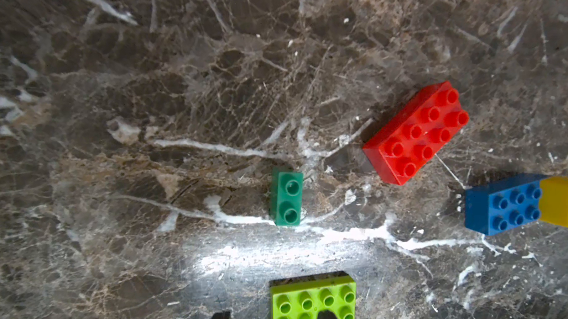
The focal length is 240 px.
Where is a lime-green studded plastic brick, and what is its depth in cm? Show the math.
Position in the image: (300, 303)
Endpoints: (271, 311), (356, 296)
Span in the image = √((356 - 271)² + (311 - 296)²) = 86 px
Physical span ≈ 6.3 cm
Distance from the camera = focal length × physical span / span in the image = 240 × 6.3 / 86 = 17.6 cm
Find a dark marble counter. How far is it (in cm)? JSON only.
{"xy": [82, 85], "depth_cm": 13.0}
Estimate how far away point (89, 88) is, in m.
0.130
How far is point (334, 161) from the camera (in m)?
0.168
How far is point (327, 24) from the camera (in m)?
0.152
